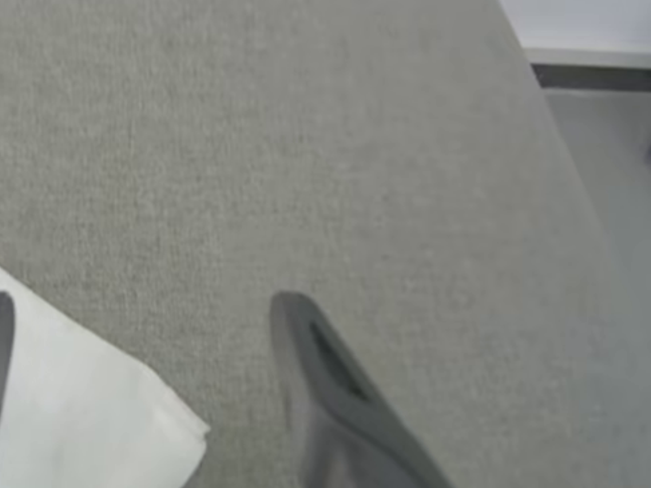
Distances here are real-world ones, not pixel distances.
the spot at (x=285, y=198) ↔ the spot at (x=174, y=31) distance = 84 millimeters
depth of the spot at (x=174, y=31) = 256 millimeters
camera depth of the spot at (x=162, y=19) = 257 millimeters
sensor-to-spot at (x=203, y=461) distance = 178 millimeters
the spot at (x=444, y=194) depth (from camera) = 266 millimeters
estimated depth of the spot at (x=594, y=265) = 280 millimeters
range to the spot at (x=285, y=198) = 234 millimeters
